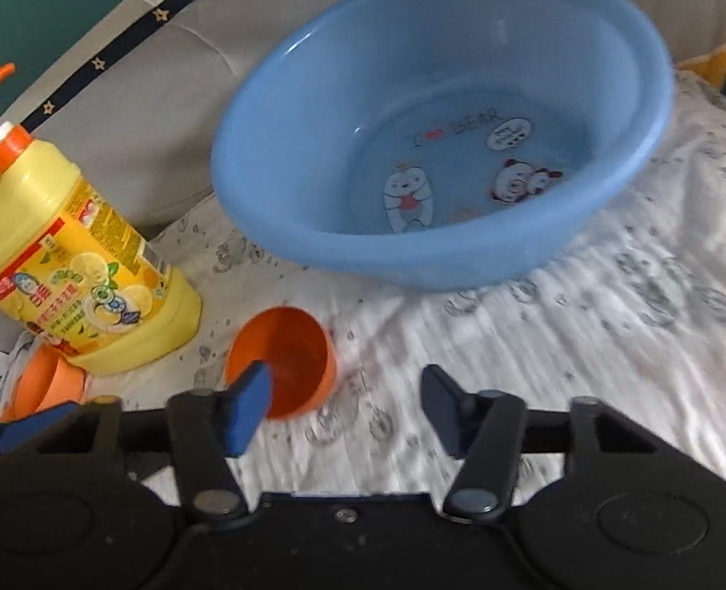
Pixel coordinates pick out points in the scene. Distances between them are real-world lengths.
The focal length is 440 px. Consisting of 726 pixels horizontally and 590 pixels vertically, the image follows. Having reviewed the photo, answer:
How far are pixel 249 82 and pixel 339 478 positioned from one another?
0.268m

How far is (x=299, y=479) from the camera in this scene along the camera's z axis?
0.227m

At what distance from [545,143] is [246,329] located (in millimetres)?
237

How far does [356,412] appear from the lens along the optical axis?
9.31 inches

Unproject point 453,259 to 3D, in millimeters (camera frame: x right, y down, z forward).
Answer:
(33, -13, 159)

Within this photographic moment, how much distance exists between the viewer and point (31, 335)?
0.478m

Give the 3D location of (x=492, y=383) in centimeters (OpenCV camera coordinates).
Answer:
(6.5, 4.5, 21.2)

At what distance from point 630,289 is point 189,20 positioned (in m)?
0.380

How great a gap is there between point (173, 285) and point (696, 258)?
36.0 centimetres

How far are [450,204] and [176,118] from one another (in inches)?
10.26

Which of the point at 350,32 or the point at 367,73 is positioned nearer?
the point at 350,32

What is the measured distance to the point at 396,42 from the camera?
311 millimetres

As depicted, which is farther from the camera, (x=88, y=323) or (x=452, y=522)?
(x=88, y=323)

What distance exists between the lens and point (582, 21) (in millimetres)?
212

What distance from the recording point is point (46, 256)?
0.243 metres

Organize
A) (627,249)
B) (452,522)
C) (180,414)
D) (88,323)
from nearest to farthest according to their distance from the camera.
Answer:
(452,522), (180,414), (627,249), (88,323)

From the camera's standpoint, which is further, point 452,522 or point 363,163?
point 363,163

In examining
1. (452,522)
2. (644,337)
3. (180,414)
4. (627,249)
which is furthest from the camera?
(627,249)

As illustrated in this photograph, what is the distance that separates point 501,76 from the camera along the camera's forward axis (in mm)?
311

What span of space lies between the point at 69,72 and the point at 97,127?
0.067 m

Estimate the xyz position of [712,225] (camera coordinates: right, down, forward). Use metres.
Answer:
(0.200, -0.035, 0.189)

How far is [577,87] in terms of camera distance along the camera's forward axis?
0.826 ft

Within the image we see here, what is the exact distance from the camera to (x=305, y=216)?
27.4cm
